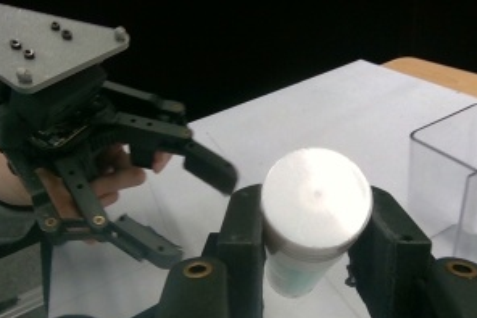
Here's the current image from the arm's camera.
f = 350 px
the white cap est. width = 2.6 centimetres
